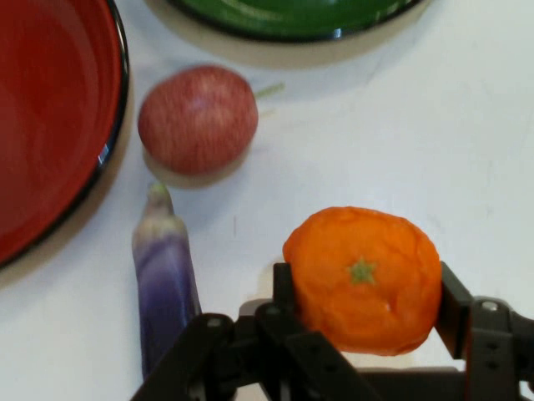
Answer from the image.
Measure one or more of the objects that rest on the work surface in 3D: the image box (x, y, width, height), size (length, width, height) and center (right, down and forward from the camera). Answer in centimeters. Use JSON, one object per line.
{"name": "red apple", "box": [138, 65, 121, 110], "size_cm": [6.3, 5.0, 5.4], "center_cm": [-3.5, -4.0, 28.5]}

